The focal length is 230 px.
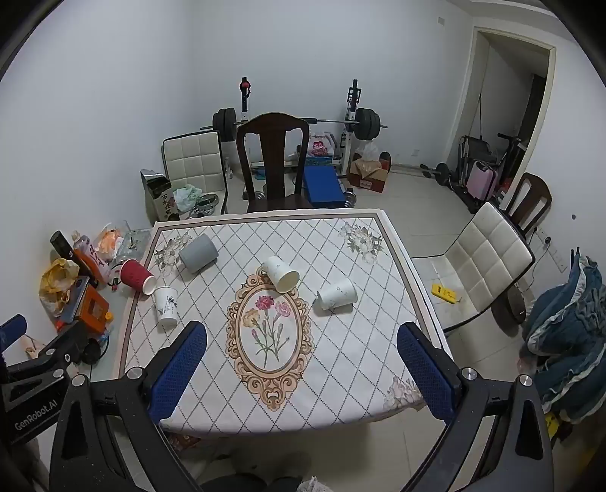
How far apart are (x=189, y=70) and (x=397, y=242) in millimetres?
2131

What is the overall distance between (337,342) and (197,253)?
1.476 ft

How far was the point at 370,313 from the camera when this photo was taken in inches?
23.46

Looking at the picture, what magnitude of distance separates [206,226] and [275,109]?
5.840 feet

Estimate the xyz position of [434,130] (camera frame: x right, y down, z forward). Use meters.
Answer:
(1.669, -1.584, 2.264)

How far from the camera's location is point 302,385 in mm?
469

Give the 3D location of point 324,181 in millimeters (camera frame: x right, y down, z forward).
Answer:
(197, -641, 1897)

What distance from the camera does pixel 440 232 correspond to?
1.926 metres

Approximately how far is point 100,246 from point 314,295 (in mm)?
806

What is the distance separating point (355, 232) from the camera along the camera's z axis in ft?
2.620

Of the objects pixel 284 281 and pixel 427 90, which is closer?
pixel 284 281

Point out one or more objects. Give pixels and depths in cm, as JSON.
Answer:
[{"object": "red ribbed paper cup", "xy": [137, 276], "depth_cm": 55.8}, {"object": "grey cup", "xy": [198, 253], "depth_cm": 62.3}, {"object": "white padded chair", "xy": [481, 261], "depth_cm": 89.0}]

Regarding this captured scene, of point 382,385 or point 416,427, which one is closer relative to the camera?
point 382,385

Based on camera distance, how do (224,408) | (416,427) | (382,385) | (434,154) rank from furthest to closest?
1. (434,154)
2. (416,427)
3. (382,385)
4. (224,408)

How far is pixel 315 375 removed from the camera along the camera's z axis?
485 mm

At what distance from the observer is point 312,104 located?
197.0cm

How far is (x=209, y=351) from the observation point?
0.507m

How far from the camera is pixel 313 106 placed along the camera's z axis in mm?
1987
